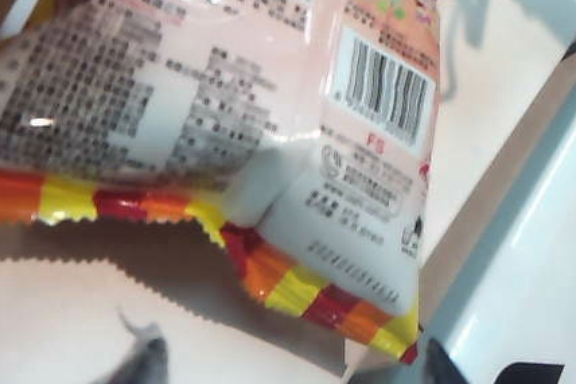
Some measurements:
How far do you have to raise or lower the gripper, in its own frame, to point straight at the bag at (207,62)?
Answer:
Up: 0.02 metres.
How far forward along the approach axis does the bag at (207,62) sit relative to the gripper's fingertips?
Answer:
0.07 metres.
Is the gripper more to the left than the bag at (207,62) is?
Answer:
No.
